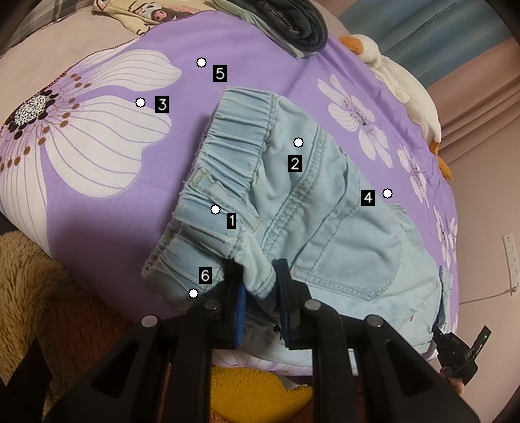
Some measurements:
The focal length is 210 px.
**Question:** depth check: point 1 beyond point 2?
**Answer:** No

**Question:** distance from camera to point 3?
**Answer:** About 0.110 meters

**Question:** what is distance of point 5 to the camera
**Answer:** About 0.161 meters

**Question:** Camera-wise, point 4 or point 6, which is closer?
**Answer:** Point 6

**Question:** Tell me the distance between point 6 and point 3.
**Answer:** About 0.128 meters

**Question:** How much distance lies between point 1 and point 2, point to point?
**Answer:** About 0.070 meters

